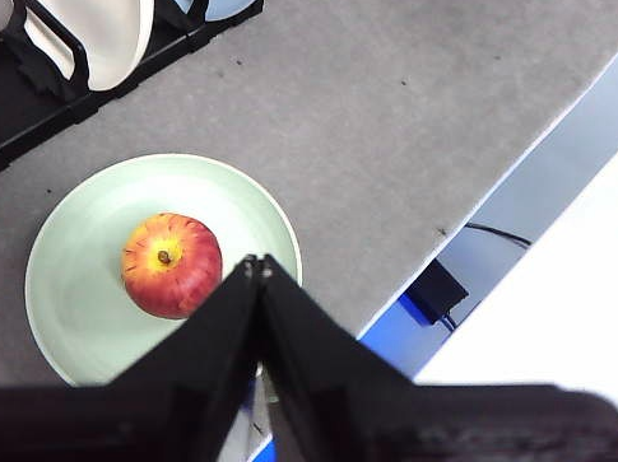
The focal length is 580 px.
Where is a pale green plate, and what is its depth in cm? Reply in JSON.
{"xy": [91, 331], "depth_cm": 41.7}
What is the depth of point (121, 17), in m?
0.461
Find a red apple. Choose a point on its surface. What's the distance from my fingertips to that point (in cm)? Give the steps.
Where the fingertips would meet: pixel (257, 274), depth ≈ 13.3 cm
Red apple: pixel (170, 257), depth ≈ 39.7 cm
Ahead = object depth - fingertip depth = 39.7 - 13.3 = 26.4 cm
Right of the fingertips ≈ -6.0 cm
Down from the fingertips ≈ 4.2 cm
Total distance = √(ahead² + right² + down²) = √(26.4² + (-6.0)² + 4.2²) = 27.4 cm
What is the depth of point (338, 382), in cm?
7.9
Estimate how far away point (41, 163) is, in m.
0.495
